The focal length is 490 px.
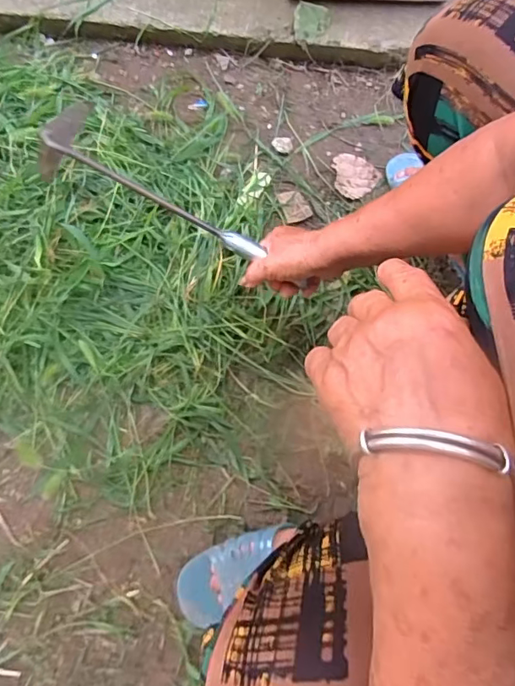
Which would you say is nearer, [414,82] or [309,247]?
[414,82]

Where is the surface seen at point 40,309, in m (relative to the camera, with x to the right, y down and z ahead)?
(-0.286, -0.061, 0.677)

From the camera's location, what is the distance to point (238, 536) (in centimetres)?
66.3

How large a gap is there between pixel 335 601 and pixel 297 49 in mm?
791

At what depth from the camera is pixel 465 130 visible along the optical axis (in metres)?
0.36

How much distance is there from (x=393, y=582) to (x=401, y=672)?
1.16 inches

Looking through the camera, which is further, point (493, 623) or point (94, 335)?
point (94, 335)

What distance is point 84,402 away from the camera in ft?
2.34

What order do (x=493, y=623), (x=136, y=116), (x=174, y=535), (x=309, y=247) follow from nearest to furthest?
1. (x=493, y=623)
2. (x=309, y=247)
3. (x=174, y=535)
4. (x=136, y=116)

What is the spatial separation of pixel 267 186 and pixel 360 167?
158 mm

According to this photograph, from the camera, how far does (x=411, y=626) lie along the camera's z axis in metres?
0.20

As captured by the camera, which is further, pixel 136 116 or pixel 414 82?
pixel 136 116

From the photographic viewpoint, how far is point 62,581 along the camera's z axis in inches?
26.98

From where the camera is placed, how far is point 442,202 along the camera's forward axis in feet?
1.18

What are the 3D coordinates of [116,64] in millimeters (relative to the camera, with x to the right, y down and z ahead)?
(-258, -516, 809)

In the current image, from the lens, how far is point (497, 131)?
1.059ft

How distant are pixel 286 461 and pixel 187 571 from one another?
0.17 m

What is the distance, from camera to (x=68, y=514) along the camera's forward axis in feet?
2.27

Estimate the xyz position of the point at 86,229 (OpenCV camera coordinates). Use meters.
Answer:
(-0.252, -0.182, 0.724)

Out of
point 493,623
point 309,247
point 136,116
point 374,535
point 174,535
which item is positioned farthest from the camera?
point 136,116

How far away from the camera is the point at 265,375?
2.291ft

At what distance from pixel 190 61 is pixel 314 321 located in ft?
1.70

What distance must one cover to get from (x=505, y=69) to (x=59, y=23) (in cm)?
80.9
